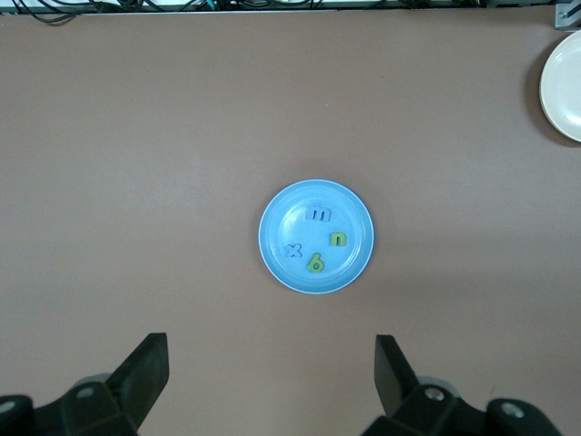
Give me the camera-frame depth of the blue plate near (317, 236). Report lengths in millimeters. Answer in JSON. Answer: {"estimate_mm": 631}
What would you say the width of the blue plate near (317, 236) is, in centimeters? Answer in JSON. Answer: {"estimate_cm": 20.1}
